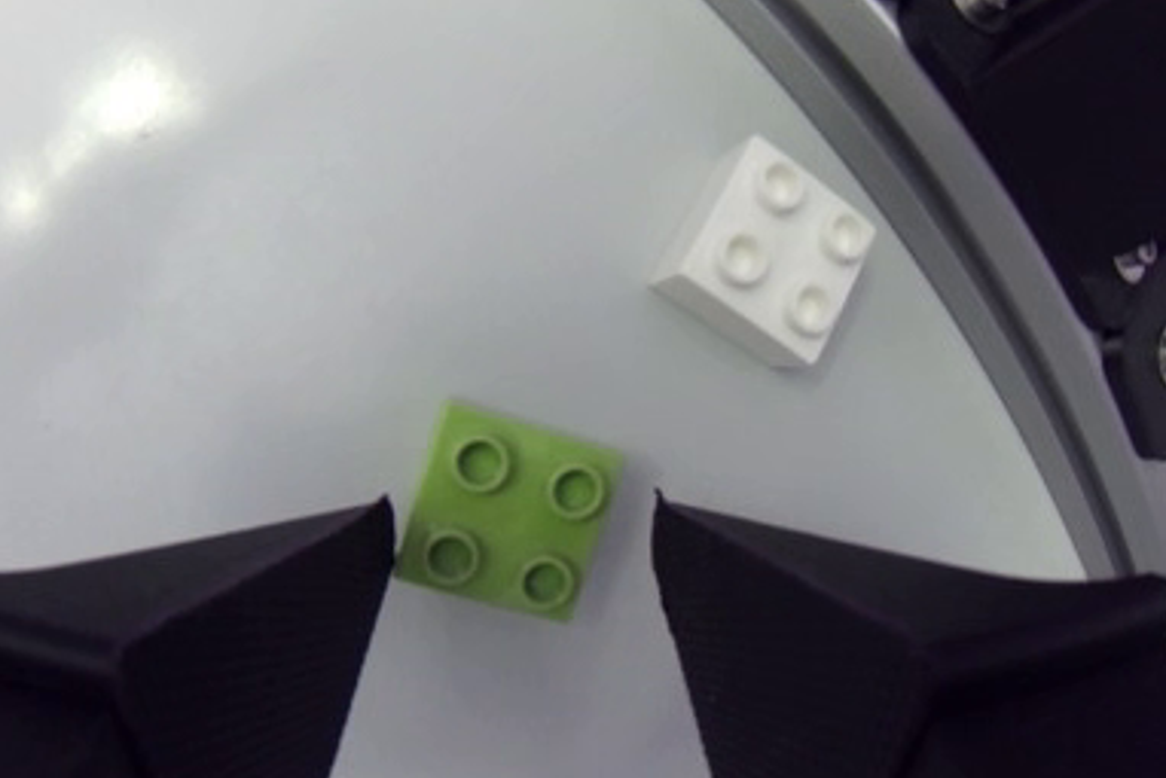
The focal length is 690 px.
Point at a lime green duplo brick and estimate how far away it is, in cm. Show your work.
Position in the image: (520, 483)
Edges: (421, 488), (596, 541)
Size in the image = sqrt((596 - 421)**2 + (541 - 488)**2) = 183 px
True size ~ 3.2 cm
Depth = focal length * true size / size in the image = 690 * 3.2 / 183 = 12.1 cm
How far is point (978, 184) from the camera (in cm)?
11.0
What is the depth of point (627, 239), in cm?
13.5
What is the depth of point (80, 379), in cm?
12.1
